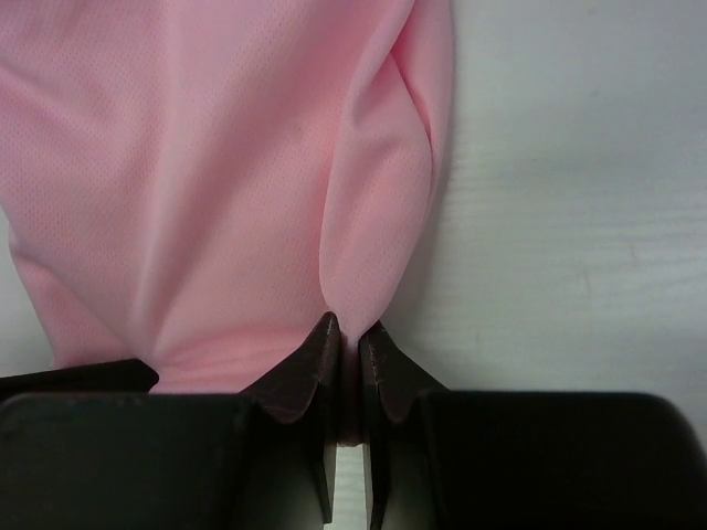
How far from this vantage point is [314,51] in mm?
135

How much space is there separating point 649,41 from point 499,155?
53 mm

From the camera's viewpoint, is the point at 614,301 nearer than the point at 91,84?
Yes

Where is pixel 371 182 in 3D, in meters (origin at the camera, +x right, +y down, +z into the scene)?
(0.007, -0.025, 0.133)

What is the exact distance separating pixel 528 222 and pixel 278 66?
0.092 metres

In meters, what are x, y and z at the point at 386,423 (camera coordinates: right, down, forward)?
(0.005, 0.024, 0.065)

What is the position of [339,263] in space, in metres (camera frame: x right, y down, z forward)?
(-0.003, 0.000, 0.136)

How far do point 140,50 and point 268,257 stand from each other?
0.088 m

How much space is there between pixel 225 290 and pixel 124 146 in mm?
63

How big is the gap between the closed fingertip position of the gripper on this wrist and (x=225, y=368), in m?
0.047

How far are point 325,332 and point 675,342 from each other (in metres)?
0.101

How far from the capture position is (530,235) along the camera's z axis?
0.446 ft

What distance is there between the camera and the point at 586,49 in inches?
5.24

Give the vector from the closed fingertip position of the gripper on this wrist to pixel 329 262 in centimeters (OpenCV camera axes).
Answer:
(-0.6, -2.1, -1.0)

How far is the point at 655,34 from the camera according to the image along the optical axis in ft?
0.418

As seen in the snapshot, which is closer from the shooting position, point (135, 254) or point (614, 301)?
point (614, 301)

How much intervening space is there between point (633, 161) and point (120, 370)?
184mm

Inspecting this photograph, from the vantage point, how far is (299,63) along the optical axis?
13.6cm

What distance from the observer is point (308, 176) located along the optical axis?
0.142 m

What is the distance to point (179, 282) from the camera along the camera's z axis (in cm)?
15.2

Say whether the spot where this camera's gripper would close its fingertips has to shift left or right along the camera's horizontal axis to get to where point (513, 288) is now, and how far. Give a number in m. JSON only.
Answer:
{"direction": "right", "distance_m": 0.051}

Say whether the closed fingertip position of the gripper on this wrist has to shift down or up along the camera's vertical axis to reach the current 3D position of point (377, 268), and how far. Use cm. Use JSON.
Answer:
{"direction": "up", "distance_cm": 1.9}

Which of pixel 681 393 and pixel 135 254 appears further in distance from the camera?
pixel 135 254

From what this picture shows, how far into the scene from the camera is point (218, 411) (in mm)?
37

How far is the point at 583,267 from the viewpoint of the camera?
13.2 cm
